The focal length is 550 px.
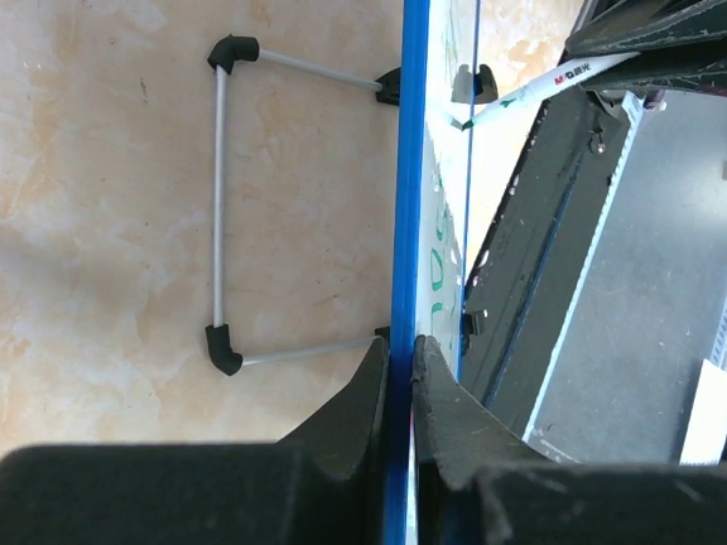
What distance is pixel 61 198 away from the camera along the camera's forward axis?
0.222 m

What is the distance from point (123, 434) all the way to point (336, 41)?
22.1cm

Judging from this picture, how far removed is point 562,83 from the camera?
8.91 inches

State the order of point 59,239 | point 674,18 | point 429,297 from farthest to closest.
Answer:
1. point 59,239
2. point 674,18
3. point 429,297

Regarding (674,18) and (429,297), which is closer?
(429,297)

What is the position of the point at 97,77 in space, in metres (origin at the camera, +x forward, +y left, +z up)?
(0.228, 0.107, 0.079)

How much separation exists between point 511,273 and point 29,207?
0.307 m

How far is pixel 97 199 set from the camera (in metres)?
0.230

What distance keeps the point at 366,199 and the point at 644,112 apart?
14.28 inches

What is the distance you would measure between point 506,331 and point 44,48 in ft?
1.065

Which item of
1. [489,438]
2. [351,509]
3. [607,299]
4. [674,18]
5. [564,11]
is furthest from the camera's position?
[607,299]

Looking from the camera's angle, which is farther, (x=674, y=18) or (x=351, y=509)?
(x=674, y=18)

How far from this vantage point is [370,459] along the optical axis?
0.232ft

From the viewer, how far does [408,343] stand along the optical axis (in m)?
0.127

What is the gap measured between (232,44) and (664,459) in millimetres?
620

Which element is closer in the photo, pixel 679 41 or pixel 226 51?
pixel 679 41

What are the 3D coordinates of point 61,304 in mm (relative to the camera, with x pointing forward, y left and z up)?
(224, 119, -13)

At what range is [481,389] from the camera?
0.391 metres

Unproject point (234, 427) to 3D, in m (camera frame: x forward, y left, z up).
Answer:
(0.272, 0.063, -0.076)

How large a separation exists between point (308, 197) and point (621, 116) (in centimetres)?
35.0

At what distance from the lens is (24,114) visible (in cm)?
21.3

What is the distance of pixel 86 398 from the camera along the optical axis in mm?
231

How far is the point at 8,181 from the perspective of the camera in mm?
211
